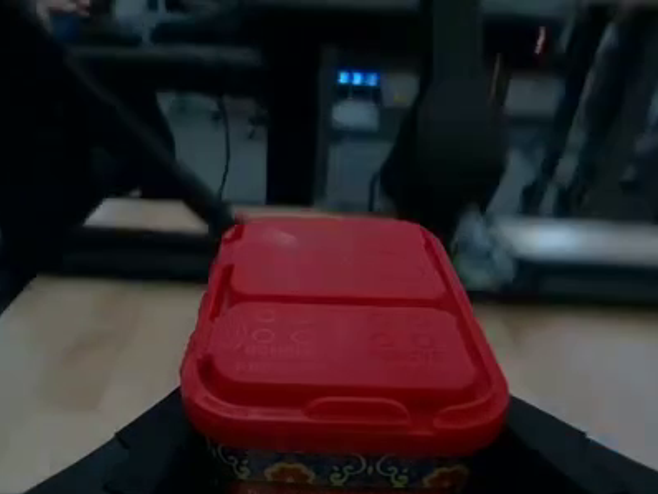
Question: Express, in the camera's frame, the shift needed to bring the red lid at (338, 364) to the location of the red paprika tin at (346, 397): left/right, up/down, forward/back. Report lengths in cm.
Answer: 0.1 right, 0.4 down, 0.3 back

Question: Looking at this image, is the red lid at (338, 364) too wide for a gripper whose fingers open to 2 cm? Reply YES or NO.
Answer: YES

